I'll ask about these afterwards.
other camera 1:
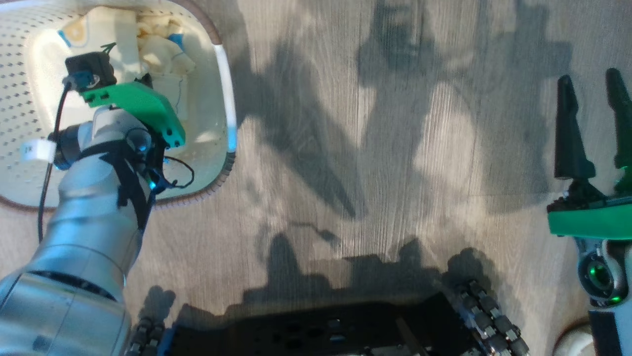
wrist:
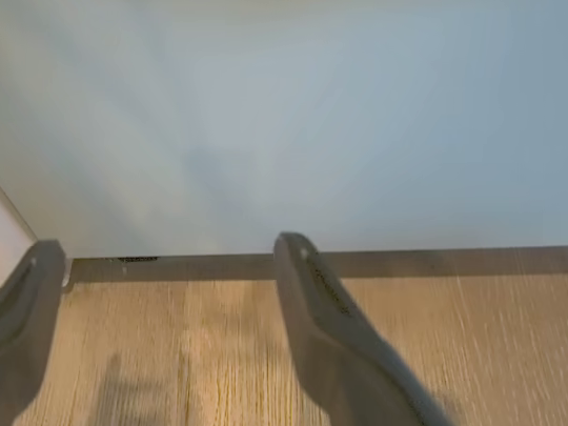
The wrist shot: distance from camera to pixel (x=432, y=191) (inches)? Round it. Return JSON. {"value_in": 11}
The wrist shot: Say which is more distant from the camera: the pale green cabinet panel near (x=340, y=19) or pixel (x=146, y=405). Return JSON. {"value": "pixel (x=146, y=405)"}
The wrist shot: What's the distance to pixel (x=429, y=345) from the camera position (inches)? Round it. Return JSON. {"value_in": 16}
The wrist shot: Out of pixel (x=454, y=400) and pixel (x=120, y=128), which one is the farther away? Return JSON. {"value": "pixel (x=454, y=400)"}
